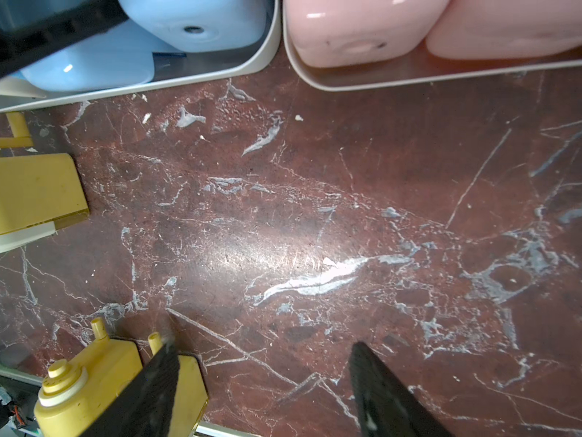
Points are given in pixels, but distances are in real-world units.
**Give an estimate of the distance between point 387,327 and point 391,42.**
17.8 cm

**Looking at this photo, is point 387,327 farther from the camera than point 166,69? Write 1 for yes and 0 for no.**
1

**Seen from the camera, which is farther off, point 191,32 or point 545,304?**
point 545,304

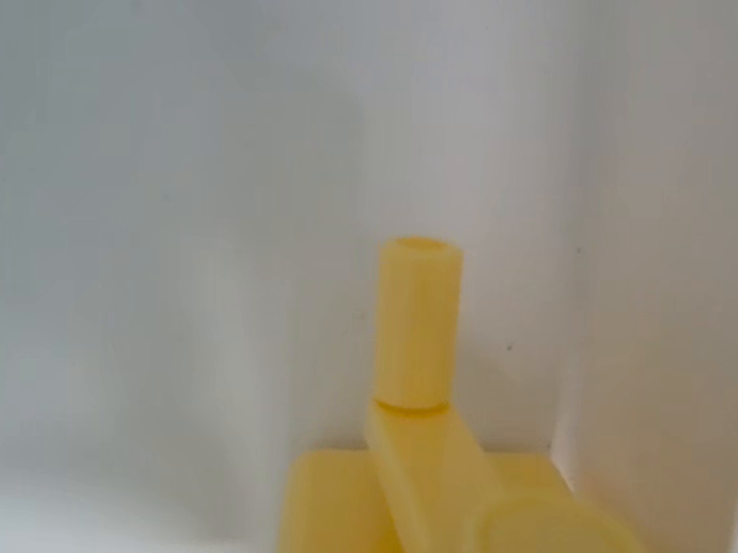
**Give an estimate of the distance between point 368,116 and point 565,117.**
2.9 cm

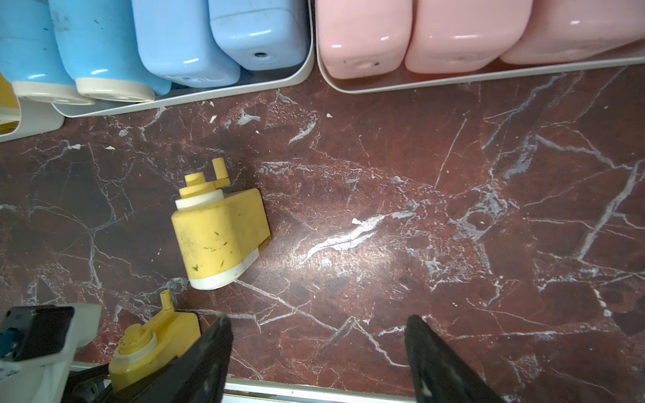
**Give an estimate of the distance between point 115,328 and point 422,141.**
46.8 cm

